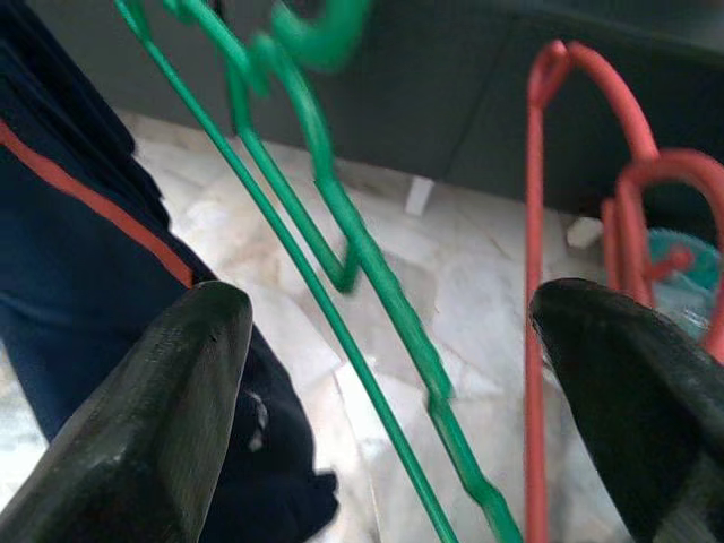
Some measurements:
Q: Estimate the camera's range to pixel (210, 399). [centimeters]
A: It's roughly 7.3 cm from the lens.
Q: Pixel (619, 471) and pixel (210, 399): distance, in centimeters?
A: I'd say 6.6 cm.
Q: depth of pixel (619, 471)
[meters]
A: About 0.074 m from the camera.
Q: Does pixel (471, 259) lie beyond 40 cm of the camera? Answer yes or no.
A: yes
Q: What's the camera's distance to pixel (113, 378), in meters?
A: The depth is 0.064 m.
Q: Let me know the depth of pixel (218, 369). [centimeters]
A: The camera is 7.7 cm from pixel (218, 369).
